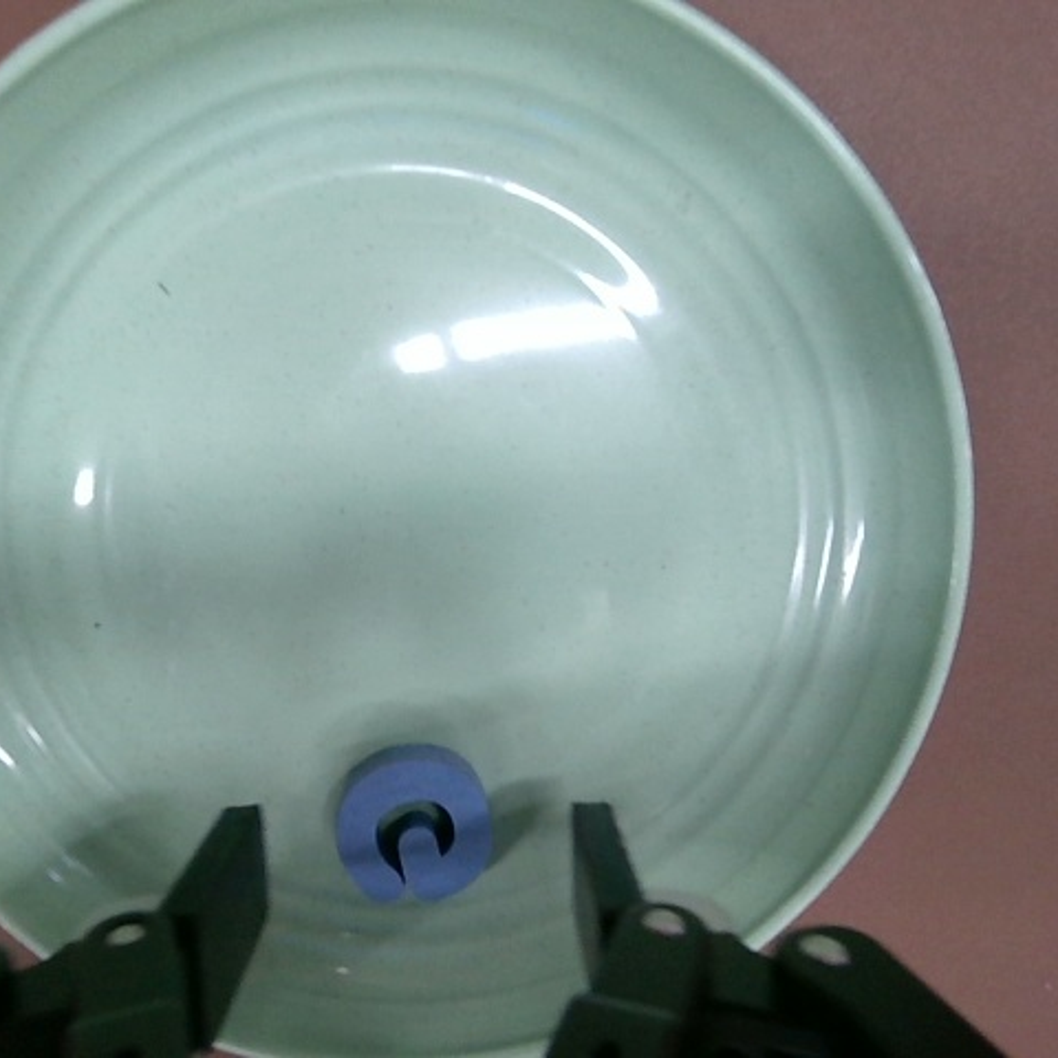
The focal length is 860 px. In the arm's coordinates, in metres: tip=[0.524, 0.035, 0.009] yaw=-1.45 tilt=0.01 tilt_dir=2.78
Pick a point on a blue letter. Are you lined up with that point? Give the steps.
Blue letter: pixel (411, 827)
Where the gripper would land: (417, 835)
Error right in the image ≈ -0.001 m
Error up in the image ≈ 0.001 m
Image right, in the arm's axes = (cos(yaw), sin(yaw)) = (cos(-1.45), sin(-1.45)) = (0.121, -0.993)
Image up, in the arm's axes = (-sin(yaw), cos(yaw)) = (0.993, 0.121)
Move = error right × image right + error up × image up = -0.001 × (0.121, -0.993) + 0.001 × (0.993, 0.121) = (0.001, 0.001) m
Goal = tip + move = (0.524, 0.035) + (0.001, 0.001) = (0.525, 0.036) m
Length of the move = √(0.001² + 0.001²) = 0.001 m
Lined up (within 0.02 m)? 0.001 < 0.02, so yes
